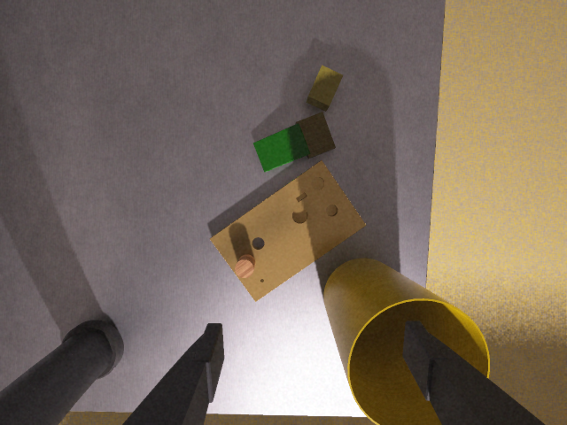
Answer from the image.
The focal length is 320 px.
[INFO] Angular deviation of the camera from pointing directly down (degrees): 4 deg
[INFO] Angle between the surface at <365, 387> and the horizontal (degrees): 89 deg
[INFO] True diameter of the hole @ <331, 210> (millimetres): 18 millimeters
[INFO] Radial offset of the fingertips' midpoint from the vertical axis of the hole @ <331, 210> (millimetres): 74 millimeters
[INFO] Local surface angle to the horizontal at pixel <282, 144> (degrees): 16 deg
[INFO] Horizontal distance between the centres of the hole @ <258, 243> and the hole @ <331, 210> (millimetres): 123 millimeters
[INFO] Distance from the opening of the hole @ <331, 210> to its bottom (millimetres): 13 millimeters
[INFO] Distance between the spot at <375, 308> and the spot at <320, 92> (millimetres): 305 millimeters
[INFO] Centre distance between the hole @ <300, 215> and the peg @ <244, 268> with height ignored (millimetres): 109 millimeters
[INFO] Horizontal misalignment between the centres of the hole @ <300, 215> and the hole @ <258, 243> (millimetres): 76 millimeters
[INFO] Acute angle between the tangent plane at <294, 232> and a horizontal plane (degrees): 0 deg
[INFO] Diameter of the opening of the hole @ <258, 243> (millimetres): 19 millimeters
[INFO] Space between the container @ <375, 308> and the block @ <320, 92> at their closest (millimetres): 234 millimeters
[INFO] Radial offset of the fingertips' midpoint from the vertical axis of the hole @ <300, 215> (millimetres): 30 millimeters
